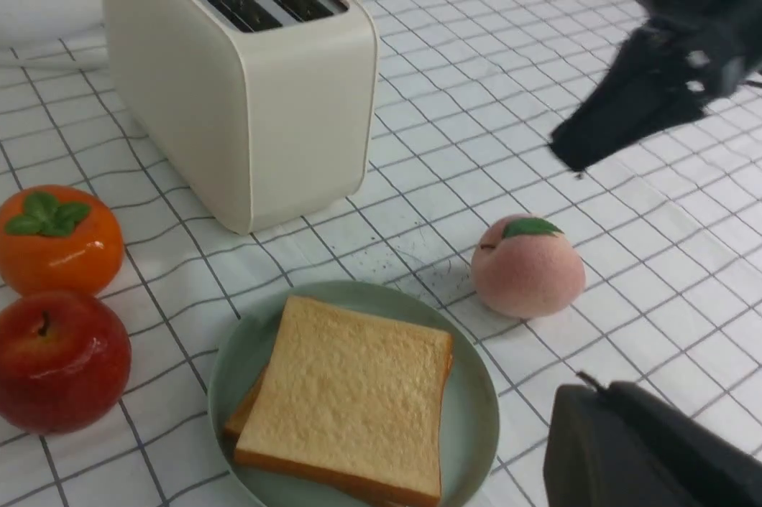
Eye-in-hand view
[INFO] distance between the orange persimmon near (56,240) and the cream bread machine near (254,129): 14.1cm
[INFO] distance from camera to the red apple: 33.7cm
[INFO] grip width for the pink peach: 7.1cm
